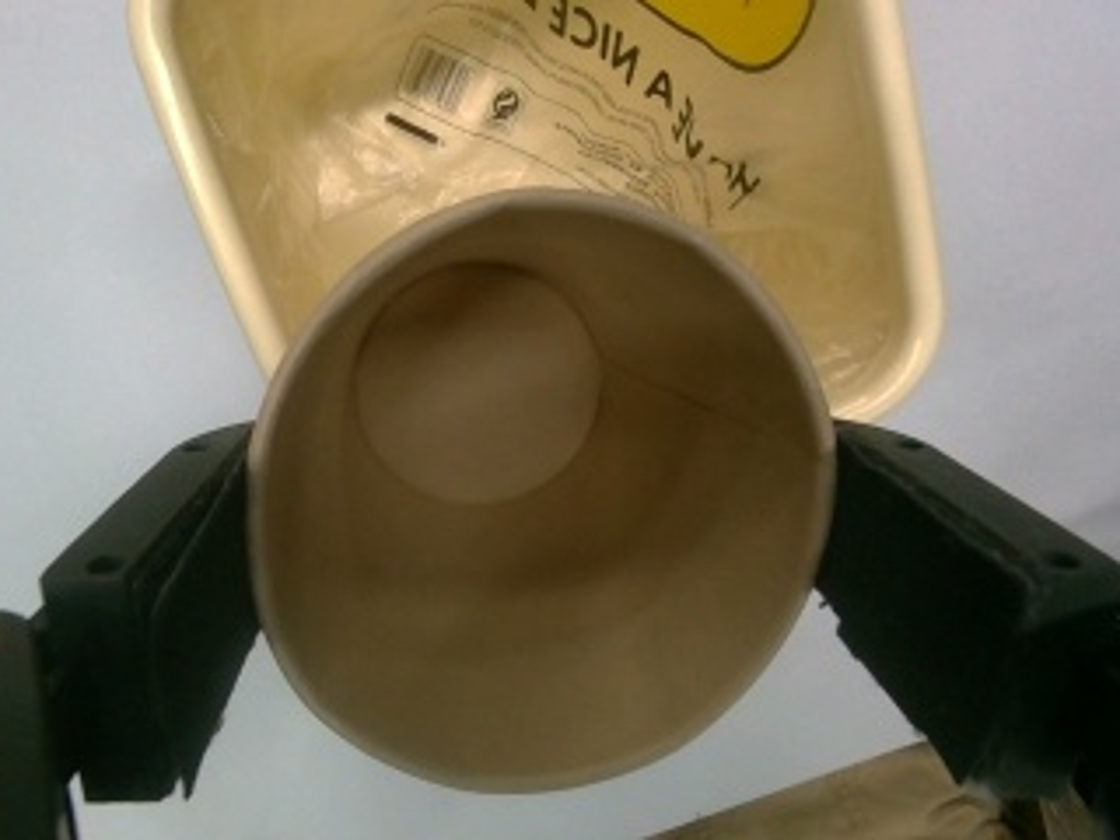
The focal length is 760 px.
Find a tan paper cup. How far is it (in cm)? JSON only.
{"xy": [544, 477], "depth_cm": 17.5}
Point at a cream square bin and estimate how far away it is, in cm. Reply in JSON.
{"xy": [358, 113], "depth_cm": 28.1}
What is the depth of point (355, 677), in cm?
9.8
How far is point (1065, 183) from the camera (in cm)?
32.8
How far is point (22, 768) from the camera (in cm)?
5.0
